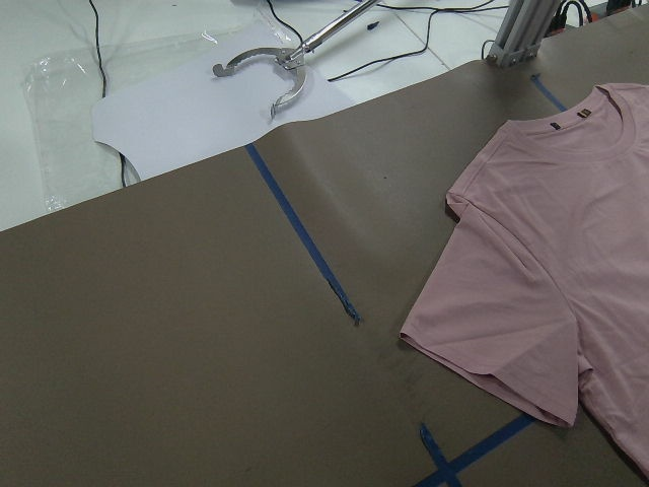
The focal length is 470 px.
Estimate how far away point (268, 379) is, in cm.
42.3
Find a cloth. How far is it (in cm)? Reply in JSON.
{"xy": [532, 303], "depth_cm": 47.5}
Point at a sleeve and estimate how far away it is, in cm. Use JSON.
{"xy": [490, 315], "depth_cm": 46.7}
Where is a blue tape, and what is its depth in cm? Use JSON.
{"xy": [254, 152], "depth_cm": 55.2}
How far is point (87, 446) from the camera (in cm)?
38.6
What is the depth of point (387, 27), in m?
0.86
